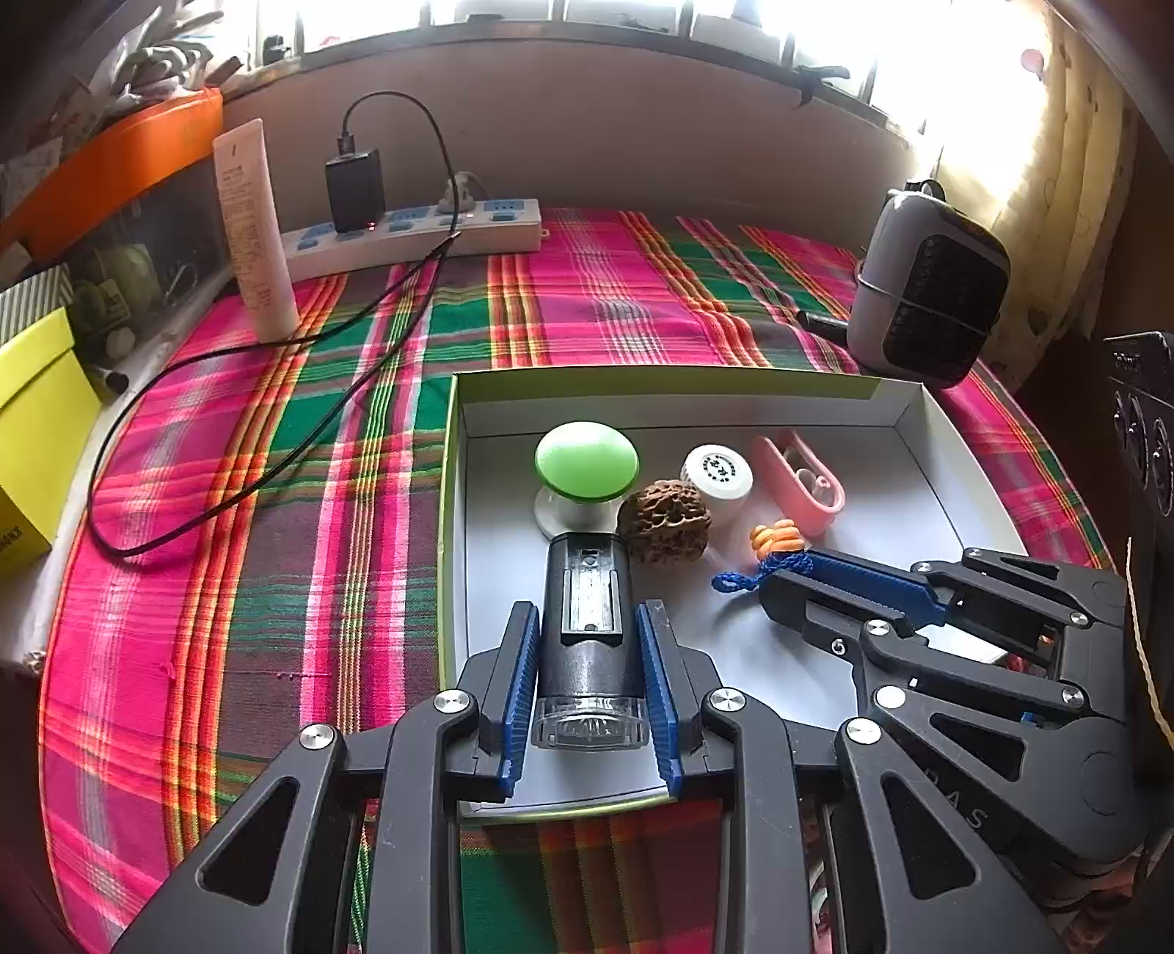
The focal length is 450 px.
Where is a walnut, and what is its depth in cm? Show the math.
Location: (662, 525)
Edge pixels: (617, 522), (709, 522)
Apparent span = 709 - 617 = 92 px
Actual span ~ 3.0 cm
Distance from the camera = focal length * actual span / apparent span = 450 * 3.0 / 92 = 14.7 cm
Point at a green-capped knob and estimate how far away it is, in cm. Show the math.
Location: (585, 461)
Edge pixels: (539, 442), (634, 480)
Apparent span = sqrt((634 - 539)**2 + (480 - 442)**2) = 102 px
Actual span ~ 3.3 cm
Distance from the camera = focal length * actual span / apparent span = 450 * 3.3 / 102 = 14.6 cm
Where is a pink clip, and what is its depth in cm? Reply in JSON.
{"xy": [808, 494], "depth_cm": 16.1}
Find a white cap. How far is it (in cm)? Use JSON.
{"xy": [719, 472], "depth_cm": 16.1}
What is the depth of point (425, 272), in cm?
28.4
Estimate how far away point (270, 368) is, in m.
0.21
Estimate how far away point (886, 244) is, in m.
0.20
